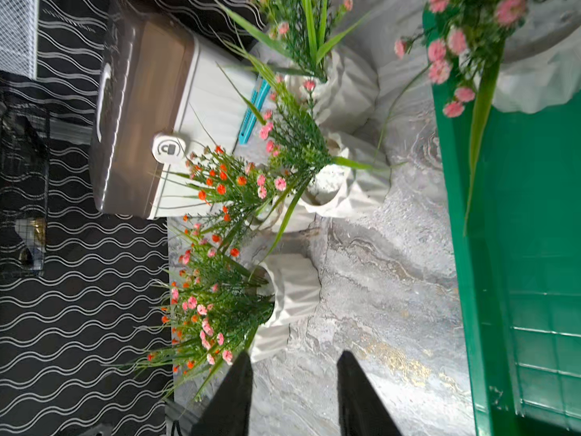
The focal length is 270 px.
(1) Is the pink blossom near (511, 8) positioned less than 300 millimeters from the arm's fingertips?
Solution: Yes
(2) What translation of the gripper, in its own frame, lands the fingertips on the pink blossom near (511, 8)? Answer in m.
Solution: 0.093 meters to the right; 0.112 meters up; 0.080 meters forward
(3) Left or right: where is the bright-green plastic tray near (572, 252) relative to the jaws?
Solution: Right
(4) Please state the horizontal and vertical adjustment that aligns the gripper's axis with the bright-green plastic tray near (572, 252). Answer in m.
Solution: 0.207 meters to the right; 0.024 meters down
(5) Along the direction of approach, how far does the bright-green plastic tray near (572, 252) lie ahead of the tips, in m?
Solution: 0.108 meters
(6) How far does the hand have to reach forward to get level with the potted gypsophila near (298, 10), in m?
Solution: 0.228 meters
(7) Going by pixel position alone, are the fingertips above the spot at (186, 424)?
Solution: Yes
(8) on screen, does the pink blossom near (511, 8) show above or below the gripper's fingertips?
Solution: Above
